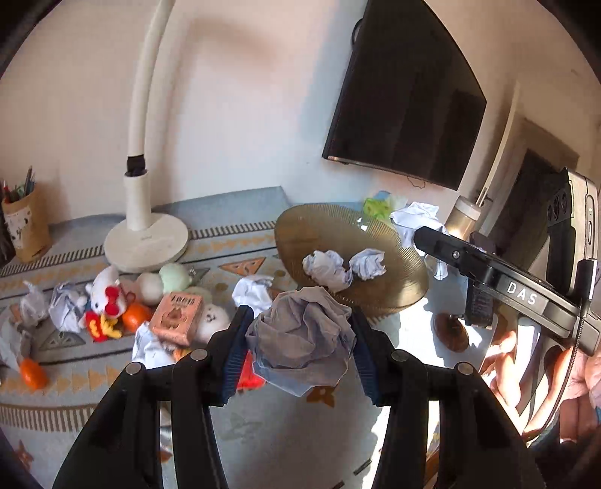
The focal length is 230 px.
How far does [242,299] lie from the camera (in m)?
0.266

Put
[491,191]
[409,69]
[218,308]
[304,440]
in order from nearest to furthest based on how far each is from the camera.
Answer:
[304,440] < [218,308] < [409,69] < [491,191]

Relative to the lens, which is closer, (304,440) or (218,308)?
(304,440)

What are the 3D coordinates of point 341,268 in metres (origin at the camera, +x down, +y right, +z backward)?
(0.026, 0.069, -0.361)

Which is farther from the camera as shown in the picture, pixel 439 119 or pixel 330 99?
pixel 439 119

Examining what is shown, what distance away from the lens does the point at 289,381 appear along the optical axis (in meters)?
0.099

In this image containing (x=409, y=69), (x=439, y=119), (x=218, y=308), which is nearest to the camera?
(x=218, y=308)

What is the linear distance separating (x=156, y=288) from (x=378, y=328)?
316 mm

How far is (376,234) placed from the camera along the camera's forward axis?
45.7 centimetres

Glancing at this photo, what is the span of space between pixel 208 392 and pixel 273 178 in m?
0.517

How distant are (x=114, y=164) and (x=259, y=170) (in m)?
0.318

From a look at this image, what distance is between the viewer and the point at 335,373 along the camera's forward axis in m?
0.099

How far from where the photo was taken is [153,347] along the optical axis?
0.574 ft

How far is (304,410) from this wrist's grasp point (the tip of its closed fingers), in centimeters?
15.2

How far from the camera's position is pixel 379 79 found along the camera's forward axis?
375mm

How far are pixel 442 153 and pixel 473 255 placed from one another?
80.9 centimetres

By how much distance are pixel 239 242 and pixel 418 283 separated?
12.69 inches

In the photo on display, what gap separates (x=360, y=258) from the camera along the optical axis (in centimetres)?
39.7

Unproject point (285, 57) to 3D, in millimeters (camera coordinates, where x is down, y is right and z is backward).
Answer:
(-393, -25, -346)

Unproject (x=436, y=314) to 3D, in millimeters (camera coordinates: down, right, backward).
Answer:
(123, 269, -378)

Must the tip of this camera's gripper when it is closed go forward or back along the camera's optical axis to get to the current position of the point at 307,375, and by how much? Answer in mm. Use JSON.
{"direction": "back", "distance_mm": 34}

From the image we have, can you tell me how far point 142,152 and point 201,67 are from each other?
18.6 centimetres

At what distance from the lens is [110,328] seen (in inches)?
6.95

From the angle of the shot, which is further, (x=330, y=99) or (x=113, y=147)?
(x=330, y=99)

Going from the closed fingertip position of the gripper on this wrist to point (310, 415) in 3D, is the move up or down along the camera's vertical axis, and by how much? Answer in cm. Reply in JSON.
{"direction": "down", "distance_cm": 13.8}

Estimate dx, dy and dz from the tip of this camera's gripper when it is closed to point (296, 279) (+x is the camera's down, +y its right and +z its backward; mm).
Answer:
(2, -2, -166)

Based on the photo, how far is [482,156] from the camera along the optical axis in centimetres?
126.3
